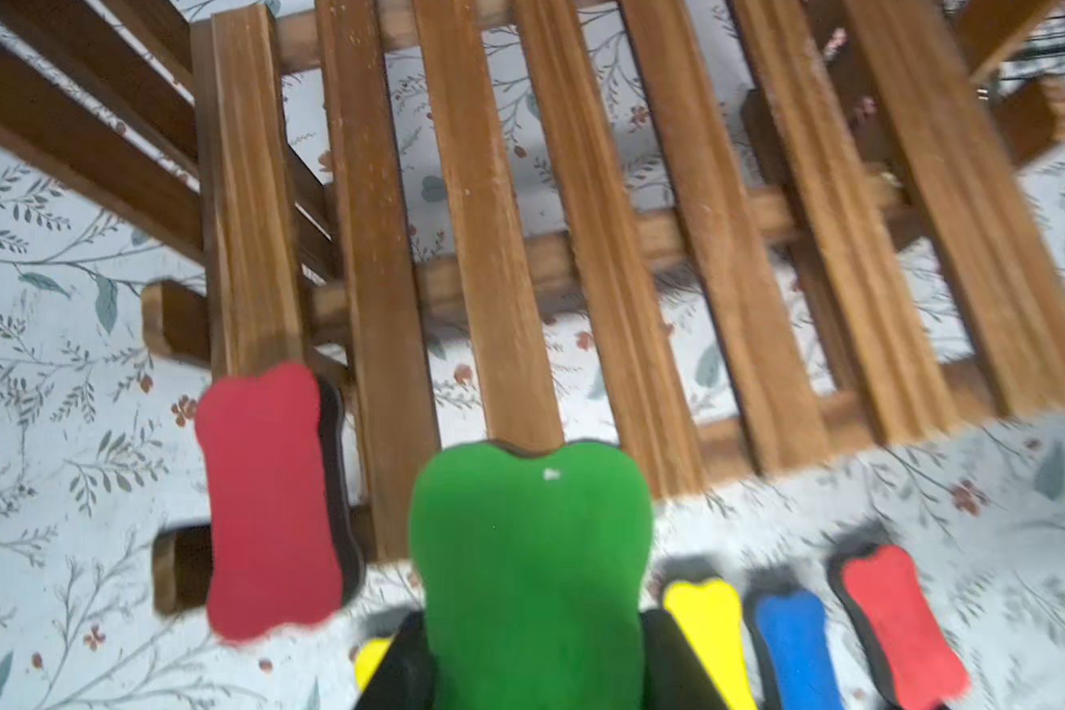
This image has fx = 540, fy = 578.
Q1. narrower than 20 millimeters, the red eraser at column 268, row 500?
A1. No.

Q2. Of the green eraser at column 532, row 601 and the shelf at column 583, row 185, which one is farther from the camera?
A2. The shelf.

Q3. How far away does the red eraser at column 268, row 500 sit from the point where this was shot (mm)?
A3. 150 millimeters.

